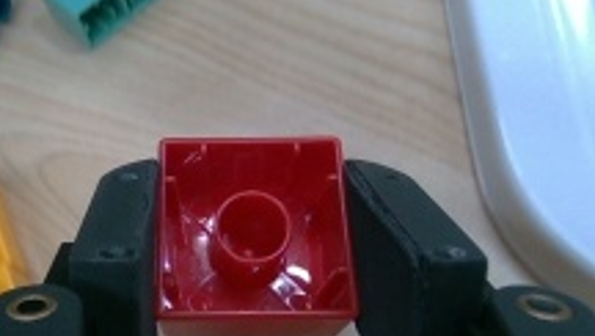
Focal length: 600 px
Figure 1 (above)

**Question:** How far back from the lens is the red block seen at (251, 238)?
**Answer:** 10.1 centimetres.

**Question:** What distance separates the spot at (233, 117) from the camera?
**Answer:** 15.6 centimetres.

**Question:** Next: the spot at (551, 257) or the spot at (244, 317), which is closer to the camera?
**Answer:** The spot at (244, 317).

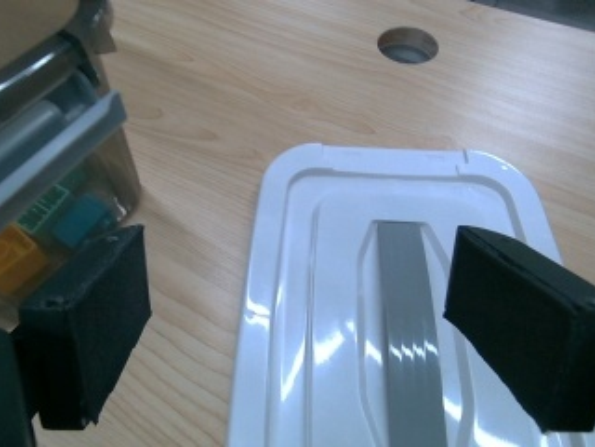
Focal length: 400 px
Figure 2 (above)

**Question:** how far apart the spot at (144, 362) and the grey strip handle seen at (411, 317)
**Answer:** 14.0 centimetres.

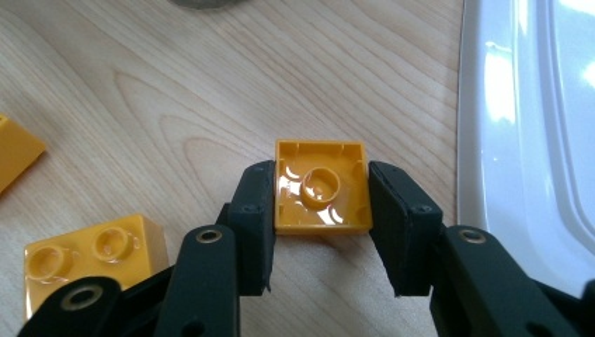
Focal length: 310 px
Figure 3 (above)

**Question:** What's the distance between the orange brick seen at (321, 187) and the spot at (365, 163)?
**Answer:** 1.6 centimetres.

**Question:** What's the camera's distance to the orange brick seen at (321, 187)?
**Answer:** 9.3 centimetres.

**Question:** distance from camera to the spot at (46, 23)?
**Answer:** 13.7 centimetres.

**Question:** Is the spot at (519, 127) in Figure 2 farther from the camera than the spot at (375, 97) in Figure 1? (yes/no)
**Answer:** Yes.

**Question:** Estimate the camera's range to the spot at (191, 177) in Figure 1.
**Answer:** 10.2 centimetres.

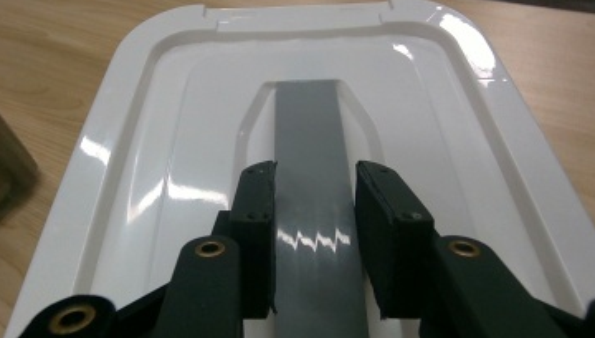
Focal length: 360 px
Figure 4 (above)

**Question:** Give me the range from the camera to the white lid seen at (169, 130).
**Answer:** 15.0 centimetres.

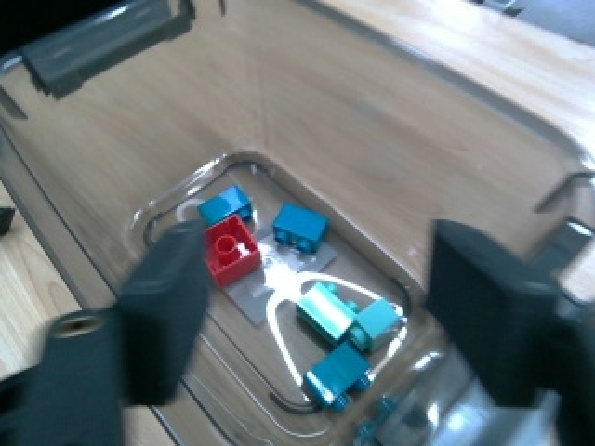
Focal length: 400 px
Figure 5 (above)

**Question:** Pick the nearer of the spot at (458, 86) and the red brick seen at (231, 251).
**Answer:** The spot at (458, 86).

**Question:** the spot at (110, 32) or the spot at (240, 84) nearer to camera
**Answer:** The spot at (110, 32).

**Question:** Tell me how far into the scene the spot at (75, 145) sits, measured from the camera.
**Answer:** 23.0 centimetres.

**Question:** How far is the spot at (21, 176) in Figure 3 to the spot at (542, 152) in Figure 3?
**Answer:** 20.1 centimetres.

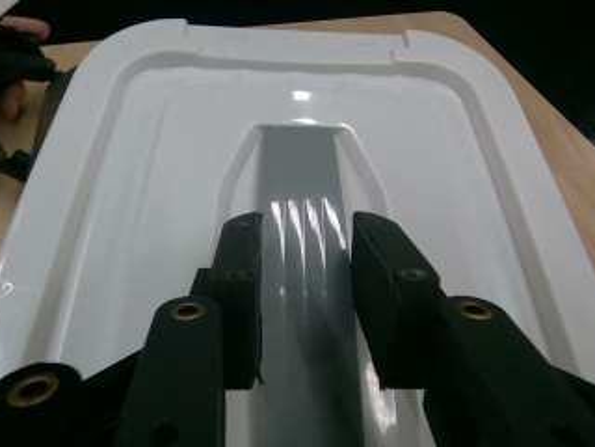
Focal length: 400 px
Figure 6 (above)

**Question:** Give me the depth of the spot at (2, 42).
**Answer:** 27.8 centimetres.

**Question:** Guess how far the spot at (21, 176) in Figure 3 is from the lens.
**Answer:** 10.9 centimetres.

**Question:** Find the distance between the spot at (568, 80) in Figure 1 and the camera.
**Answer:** 15.0 centimetres.

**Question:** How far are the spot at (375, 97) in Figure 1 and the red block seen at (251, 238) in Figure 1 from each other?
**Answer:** 7.0 centimetres.

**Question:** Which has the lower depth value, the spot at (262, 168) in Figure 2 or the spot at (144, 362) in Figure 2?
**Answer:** The spot at (144, 362) in Figure 2.

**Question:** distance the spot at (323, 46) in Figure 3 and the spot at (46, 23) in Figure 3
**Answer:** 12.7 centimetres.

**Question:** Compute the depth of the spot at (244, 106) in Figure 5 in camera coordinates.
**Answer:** 29.4 centimetres.

